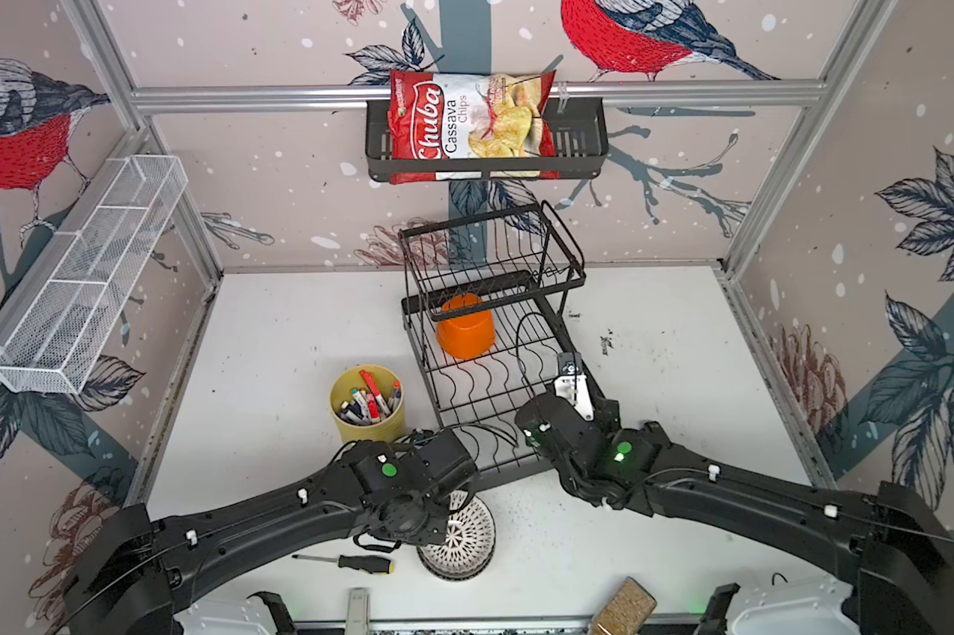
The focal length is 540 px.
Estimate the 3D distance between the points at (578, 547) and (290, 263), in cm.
85.7
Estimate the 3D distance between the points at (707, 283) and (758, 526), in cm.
84.0
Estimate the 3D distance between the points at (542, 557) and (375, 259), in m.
0.728
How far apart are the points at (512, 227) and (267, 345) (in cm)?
57.9
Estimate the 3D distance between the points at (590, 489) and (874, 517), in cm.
24.3
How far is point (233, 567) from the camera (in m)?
0.451
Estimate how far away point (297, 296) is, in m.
1.201
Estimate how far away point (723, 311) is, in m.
1.165
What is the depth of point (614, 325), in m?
1.126
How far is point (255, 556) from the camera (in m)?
0.462
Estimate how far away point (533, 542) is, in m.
0.852
